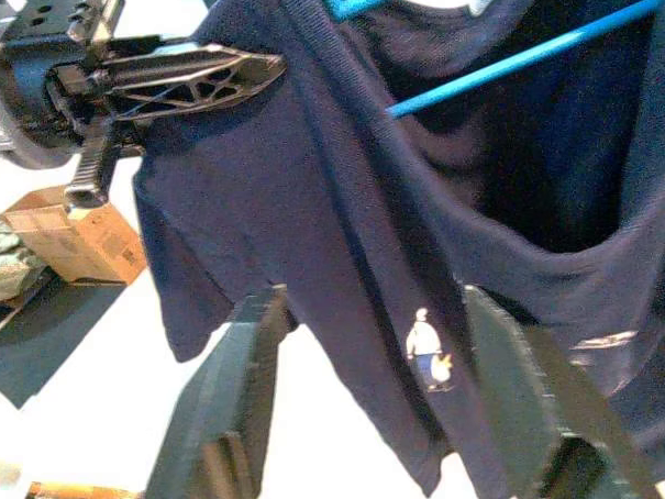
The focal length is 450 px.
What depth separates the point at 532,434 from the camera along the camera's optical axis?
75mm

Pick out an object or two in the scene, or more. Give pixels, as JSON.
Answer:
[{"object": "cardboard box", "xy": [82, 237]}]

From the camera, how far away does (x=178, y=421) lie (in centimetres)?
7.4

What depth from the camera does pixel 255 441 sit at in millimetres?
81

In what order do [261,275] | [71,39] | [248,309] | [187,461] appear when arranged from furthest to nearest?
[261,275] → [71,39] → [248,309] → [187,461]

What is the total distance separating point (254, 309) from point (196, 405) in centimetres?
2.7

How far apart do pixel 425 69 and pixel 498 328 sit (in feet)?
0.461

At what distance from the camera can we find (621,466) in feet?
0.208

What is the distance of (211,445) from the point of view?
70 millimetres

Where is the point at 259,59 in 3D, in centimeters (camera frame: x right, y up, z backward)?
(-3.1, 8.1, -18.7)

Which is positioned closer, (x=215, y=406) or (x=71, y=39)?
(x=215, y=406)

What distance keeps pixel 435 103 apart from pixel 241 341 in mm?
156

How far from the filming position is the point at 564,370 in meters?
0.079

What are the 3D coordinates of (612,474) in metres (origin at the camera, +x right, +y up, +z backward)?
(0.040, -0.032, -0.063)

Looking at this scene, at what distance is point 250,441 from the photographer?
0.077m

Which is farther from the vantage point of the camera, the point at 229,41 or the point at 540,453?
the point at 229,41

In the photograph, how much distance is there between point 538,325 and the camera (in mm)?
90

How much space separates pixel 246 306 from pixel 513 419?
2.30 inches
